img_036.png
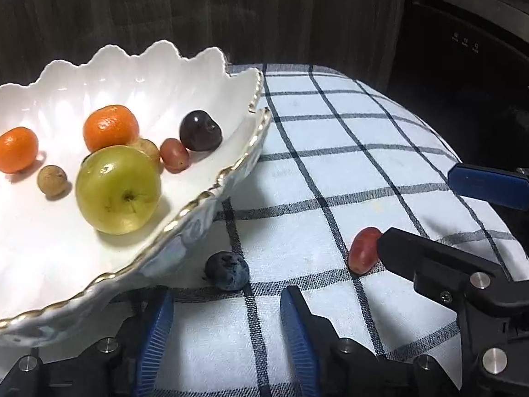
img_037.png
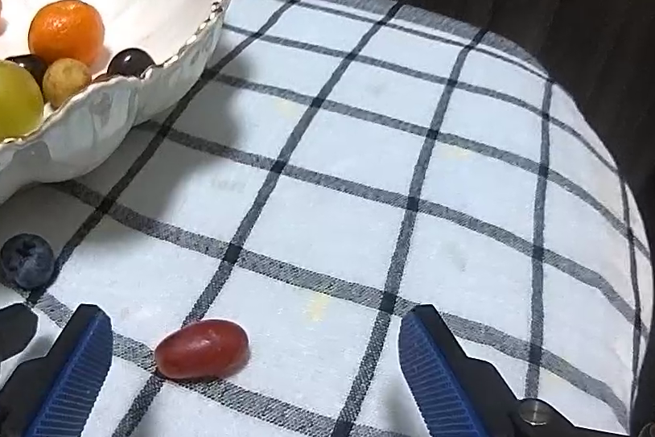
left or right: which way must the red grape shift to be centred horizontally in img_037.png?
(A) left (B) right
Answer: (B)
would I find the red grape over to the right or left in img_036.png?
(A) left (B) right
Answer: (B)
